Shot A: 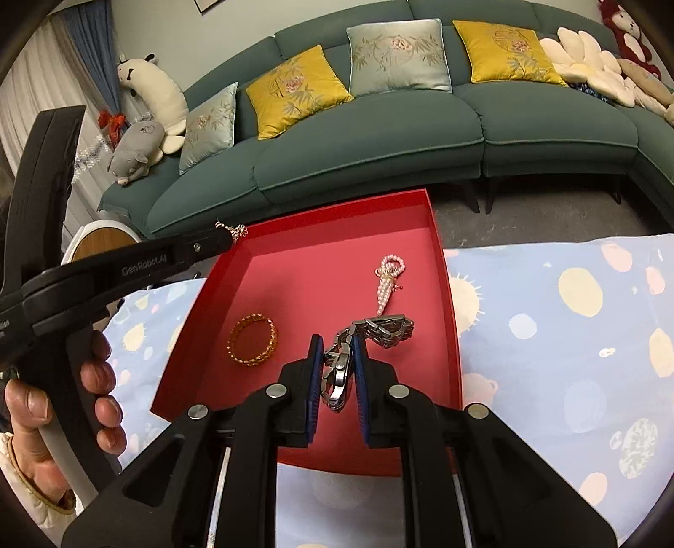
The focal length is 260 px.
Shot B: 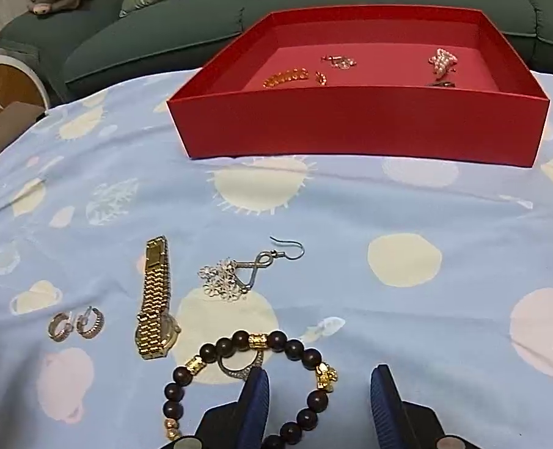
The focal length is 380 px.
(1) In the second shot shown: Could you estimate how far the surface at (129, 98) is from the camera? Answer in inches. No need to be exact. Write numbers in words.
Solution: sixteen inches
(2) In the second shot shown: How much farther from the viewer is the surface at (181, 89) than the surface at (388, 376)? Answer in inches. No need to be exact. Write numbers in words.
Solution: six inches
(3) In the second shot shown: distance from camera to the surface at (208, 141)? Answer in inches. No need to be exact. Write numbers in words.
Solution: ten inches
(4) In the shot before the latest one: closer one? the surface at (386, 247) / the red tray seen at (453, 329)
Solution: the red tray seen at (453, 329)
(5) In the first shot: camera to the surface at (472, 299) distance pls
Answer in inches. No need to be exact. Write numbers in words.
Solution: eight inches
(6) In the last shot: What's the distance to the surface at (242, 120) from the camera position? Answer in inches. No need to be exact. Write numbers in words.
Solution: nine inches
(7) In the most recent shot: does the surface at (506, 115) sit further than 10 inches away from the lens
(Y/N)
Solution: N
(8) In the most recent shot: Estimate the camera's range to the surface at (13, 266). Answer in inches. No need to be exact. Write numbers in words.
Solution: nine inches
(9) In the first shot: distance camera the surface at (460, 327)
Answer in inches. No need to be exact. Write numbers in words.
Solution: seven inches
